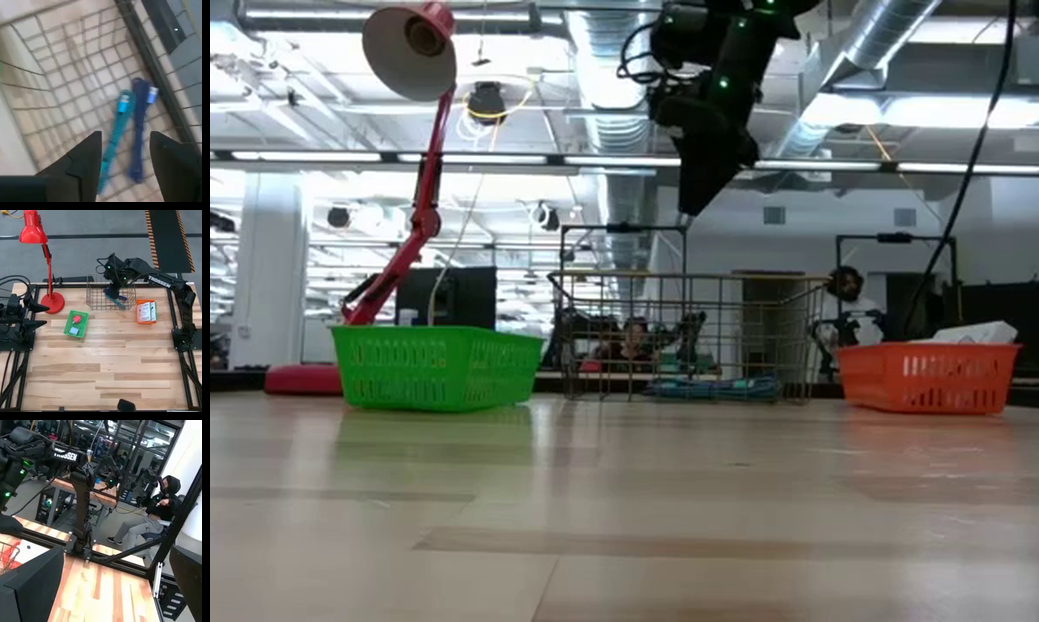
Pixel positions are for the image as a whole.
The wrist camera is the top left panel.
the teal stick at (x=116, y=136) fingertip range ... 7.8 inches
side offset from the jaws to the dark-blue stick at (x=138, y=130) ... 1.5 inches right
remaining stroke from the fingertips to the dark-blue stick at (x=138, y=130) ... 7.2 inches
